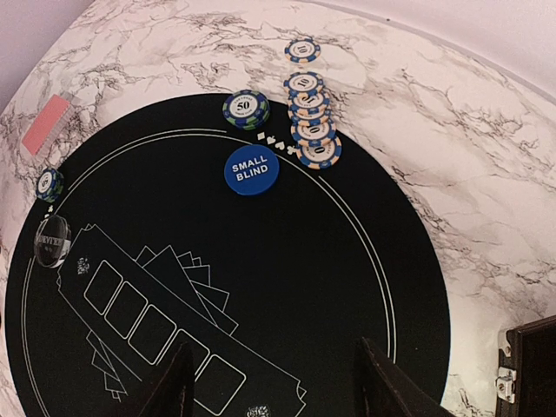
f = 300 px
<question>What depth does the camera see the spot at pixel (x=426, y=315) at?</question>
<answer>Close to 200 millimeters.</answer>
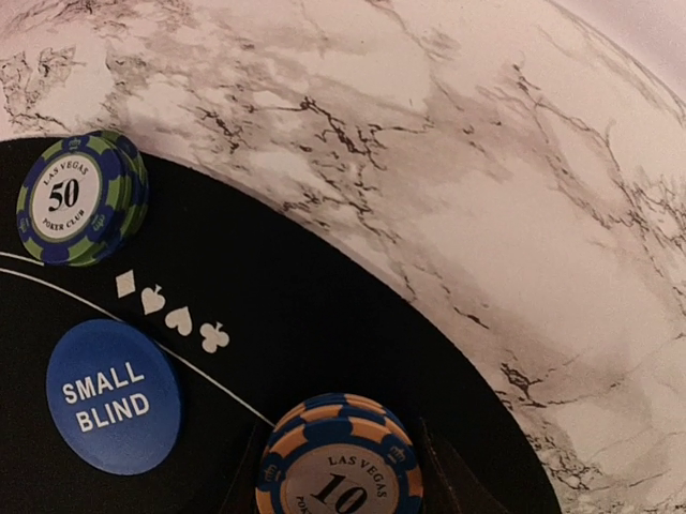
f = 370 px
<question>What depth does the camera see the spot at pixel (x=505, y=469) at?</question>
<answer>Close to 98 millimeters.</answer>
